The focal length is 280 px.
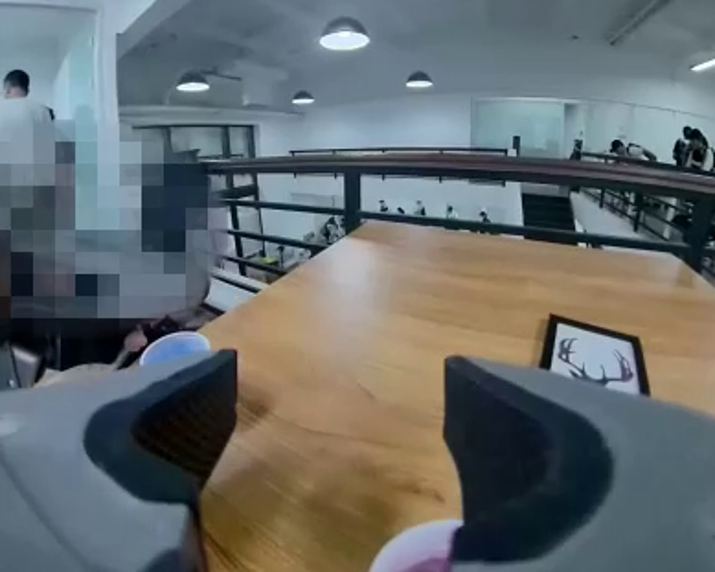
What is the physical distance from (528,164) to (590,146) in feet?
19.590

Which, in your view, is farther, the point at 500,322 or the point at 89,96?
the point at 89,96

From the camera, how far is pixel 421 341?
1.343 ft

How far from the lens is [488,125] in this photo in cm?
488.8

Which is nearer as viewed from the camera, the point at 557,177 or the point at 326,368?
the point at 326,368

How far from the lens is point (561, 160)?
0.703 metres

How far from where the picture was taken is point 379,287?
1.778 feet

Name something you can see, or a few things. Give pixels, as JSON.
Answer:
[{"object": "blue cup", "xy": [177, 350]}]

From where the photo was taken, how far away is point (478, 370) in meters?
0.080

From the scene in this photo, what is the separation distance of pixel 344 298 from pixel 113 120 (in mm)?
2510

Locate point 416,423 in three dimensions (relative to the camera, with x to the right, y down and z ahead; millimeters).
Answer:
(62, 147, 292)

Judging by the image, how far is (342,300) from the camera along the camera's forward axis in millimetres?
504

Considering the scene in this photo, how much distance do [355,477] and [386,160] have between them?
0.927 meters

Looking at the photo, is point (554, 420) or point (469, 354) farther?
point (469, 354)

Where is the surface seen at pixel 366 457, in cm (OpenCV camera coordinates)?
(1.0, 16.5, 26.1)

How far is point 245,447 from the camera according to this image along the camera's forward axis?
0.260 m

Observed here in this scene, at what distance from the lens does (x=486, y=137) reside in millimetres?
5019

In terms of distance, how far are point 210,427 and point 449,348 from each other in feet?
1.191
